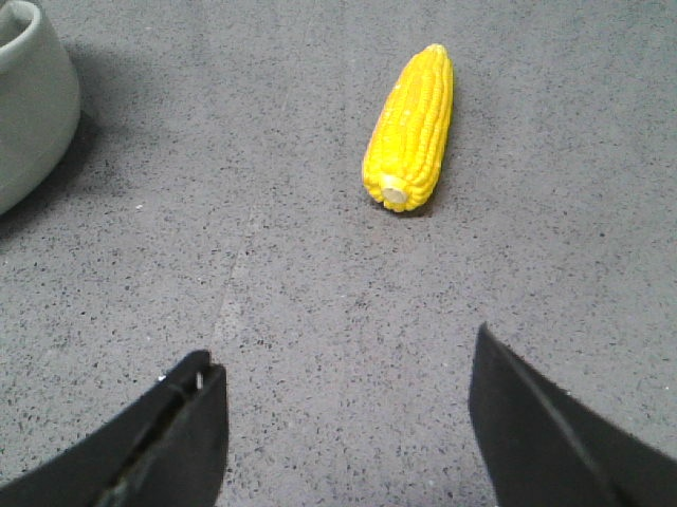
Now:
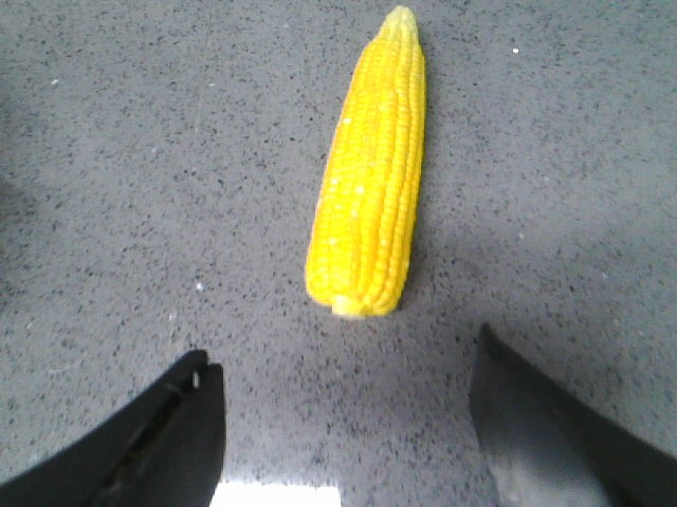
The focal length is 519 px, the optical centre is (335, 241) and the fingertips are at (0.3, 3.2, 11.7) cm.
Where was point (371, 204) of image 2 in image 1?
[415, 121]
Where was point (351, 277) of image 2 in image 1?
[399, 155]
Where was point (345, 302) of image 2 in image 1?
[392, 180]
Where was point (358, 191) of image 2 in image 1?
[405, 113]
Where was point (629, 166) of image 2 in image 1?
[604, 147]
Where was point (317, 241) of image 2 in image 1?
[374, 144]
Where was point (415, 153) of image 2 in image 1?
[446, 107]
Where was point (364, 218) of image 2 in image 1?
[409, 127]
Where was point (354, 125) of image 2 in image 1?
[403, 86]
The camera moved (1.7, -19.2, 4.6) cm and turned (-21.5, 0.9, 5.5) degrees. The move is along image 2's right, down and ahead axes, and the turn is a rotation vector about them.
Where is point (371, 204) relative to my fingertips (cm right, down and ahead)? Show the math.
In image 1: (415, 121)
Lens distortion: small
With the camera's turn undone = (415, 121) rotated by (21.5, -0.9, -5.5) degrees = (396, -124)
Shift in y = -124 - 204 = -328 px
Pixels from centre = -124 - 241 = -365 px
Depth = (focal length * move down - pixels from centre * move ahead) / shift = (519 * (-19.2) - (-365) * 4.6) / (-328) = (-9964.8 - (-1679)) / (-328) = -8285.8 / (-328) = 25.3 cm
Right of the camera = (x - centre x) * depth / focal length = (371 - 335) * 25.3 / 519 = 1.8 cm
Down from the camera = (y - centre y) * depth / focal length = (204 - 241) * 25.3 / 519 = -1.8 cm
Offset = (right, down, depth) - fingertips = (1.8, -1.8, 25.3) - (0.3, 3.2, 11.7) = (1.5, -5.0, 13.6) cm
Between the fingers? no
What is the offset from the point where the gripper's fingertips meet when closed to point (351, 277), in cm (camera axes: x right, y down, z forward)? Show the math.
In image 1: (399, 155)
Lens distortion: small
With the camera's turn undone = (399, 155) rotated by (21.5, -0.9, -5.5) degrees = (380, -76)
Shift in y = -76 - 277 = -353 px
Pixels from centre = -76 - 241 = -317 px
Depth = (focal length * move down - pixels from centre * move ahead) / shift = (519 * (-19.2) - (-317) * 4.6) / (-353) = (-9964.8 - (-1458.2)) / (-353) = -8506.6 / (-353) = 24.1 cm
Right of the camera = (x - centre x) * depth / focal length = (351 - 335) * 24.1 / 519 = 0.7 cm
Down from the camera = (y - centre y) * depth / focal length = (277 - 241) * 24.1 / 519 = 1.7 cm
Offset = (right, down, depth) - fingertips = (0.7, 1.7, 24.1) - (0.3, 3.2, 11.7) = (0.4, -1.5, 12.4) cm
Between the fingers? no
